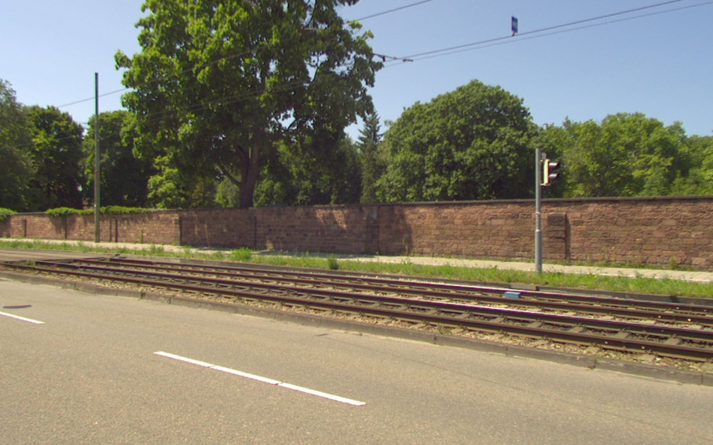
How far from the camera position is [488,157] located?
62167mm

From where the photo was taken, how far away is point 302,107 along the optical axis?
29762 millimetres

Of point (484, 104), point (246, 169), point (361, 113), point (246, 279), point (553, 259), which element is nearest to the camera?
point (246, 279)

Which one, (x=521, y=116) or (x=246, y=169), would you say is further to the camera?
(x=521, y=116)

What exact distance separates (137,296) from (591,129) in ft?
242

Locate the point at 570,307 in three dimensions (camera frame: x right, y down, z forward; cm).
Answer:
(443, 172, 1264)

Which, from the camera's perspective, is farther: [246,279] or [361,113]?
[361,113]

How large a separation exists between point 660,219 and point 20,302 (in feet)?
56.2

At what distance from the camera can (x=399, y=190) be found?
2588 inches

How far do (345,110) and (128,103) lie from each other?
11498mm

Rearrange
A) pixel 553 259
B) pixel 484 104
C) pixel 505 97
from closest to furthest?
pixel 553 259, pixel 484 104, pixel 505 97

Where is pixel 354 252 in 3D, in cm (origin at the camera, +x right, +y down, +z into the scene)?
(-11, 124, 2465)

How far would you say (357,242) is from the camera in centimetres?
2448

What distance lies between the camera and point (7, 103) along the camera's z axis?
63.0 m

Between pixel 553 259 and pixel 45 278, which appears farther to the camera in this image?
pixel 553 259

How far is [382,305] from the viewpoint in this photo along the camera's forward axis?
467 inches

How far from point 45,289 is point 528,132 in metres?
57.7

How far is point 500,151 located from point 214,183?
40.2 meters

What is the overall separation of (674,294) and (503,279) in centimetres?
364

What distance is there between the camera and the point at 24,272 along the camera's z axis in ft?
61.8

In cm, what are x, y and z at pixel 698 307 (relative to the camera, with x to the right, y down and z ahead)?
(667, 160, 1208)

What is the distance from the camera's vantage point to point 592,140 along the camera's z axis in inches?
3028

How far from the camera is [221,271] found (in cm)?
1971
